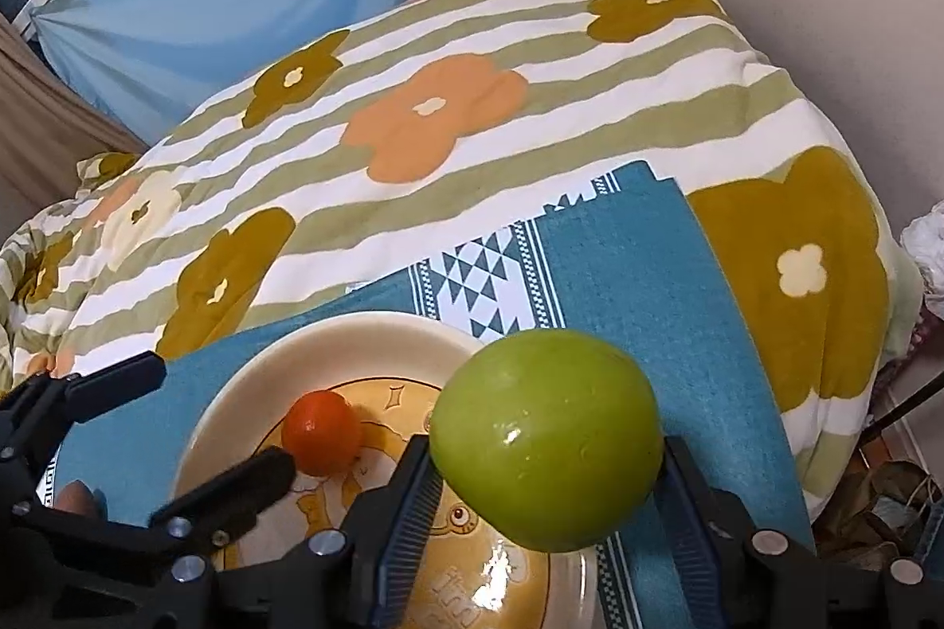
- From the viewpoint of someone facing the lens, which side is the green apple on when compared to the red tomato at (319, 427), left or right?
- Left.
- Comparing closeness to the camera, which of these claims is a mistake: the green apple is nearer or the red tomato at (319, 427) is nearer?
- The red tomato is nearer.
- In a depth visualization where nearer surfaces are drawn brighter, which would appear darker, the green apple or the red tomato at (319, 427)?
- The red tomato.
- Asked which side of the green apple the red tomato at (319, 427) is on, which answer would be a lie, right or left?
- Right.
